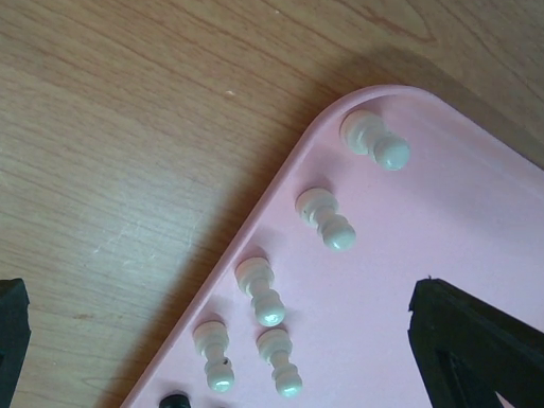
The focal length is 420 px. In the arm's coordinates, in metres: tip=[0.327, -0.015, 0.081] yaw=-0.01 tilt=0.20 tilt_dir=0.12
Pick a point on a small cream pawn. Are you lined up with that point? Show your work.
Small cream pawn: pixel (255, 275)
Going straight down, the gripper lands at: (184, 175)
Error right in the picture ≈ 0.026 m
Error up in the picture ≈ -0.042 m
Picture right, in the arm's axes = (cos(yaw), sin(yaw)) = (cos(-0.01), sin(-0.01)) = (1.000, -0.010)
Picture up, in the arm's axes = (-sin(yaw), cos(yaw)) = (0.010, 1.000)
Move = error right × picture right + error up × picture up = 0.026 × (1.000, -0.010) + (-0.042) × (0.010, 1.000) = (0.026, -0.042) m
Goal = tip + move = (0.327, -0.015) + (0.026, -0.042) = (0.353, -0.057) m
Length of the move = √(0.026² + (-0.042)²) = 0.049 m
Lined up (within 0.02 m)? 0.049 ≥ 0.02, so no
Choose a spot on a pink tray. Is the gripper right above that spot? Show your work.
Pink tray: pixel (467, 217)
Going straight down, the gripper lands at: (184, 175)
Error right in the picture ≈ 0.128 m
Error up in the picture ≈ -0.032 m
Picture right, in the arm's axes = (cos(yaw), sin(yaw)) = (cos(-0.01), sin(-0.01)) = (1.000, -0.010)
Picture up, in the arm's axes = (-sin(yaw), cos(yaw)) = (0.010, 1.000)
Move = error right × picture right + error up × picture up = 0.128 × (1.000, -0.010) + (-0.032) × (0.010, 1.000) = (0.128, -0.033) m
Goal = tip + move = (0.327, -0.015) + (0.128, -0.033) = (0.455, -0.048) m
Length of the move = √(0.128² + (-0.033)²) = 0.132 m
Lined up (within 0.02 m)? 0.132 ≥ 0.02, so no
